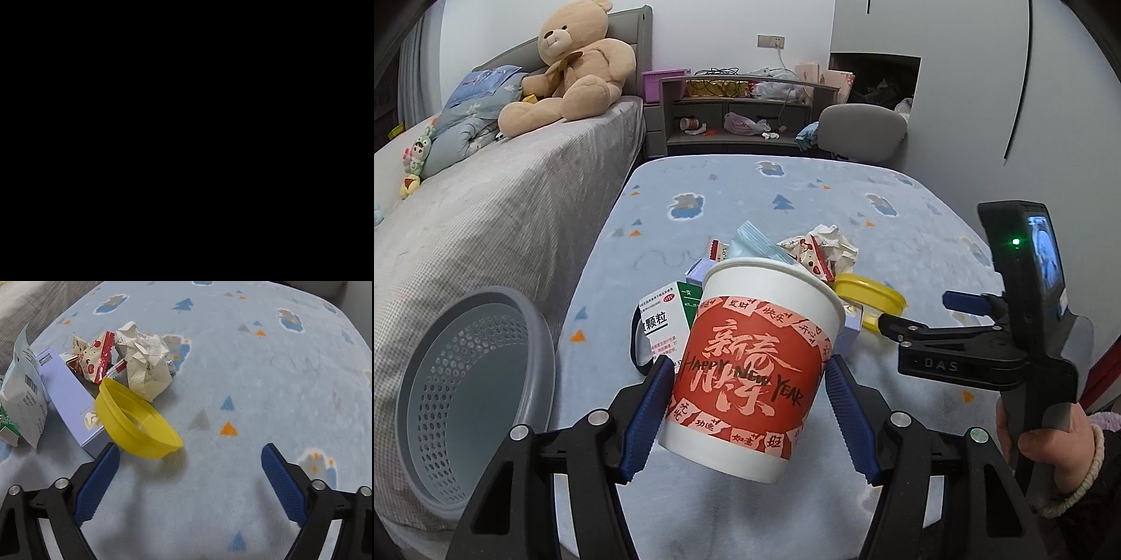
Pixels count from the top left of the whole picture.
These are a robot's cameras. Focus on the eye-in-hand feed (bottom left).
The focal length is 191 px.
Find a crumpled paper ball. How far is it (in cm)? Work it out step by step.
Position in the image: (144, 363)
Edge pixels: (126, 366), (168, 352)
Apparent size = sqrt((168 - 126)^2 + (366 - 352)^2) = 44 px
Physical size ≈ 3.7 cm
Depth = focal length * physical size / apparent size = 191 * 3.7 / 44 = 16.1 cm
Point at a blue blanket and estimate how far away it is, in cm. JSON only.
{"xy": [284, 377], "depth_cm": 21.4}
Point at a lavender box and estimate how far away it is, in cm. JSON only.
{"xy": [73, 399], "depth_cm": 13.4}
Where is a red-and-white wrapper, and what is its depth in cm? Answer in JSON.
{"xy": [94, 359], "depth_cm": 14.4}
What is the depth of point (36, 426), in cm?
13.8
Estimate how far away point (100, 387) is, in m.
0.122
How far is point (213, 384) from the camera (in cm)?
20.4
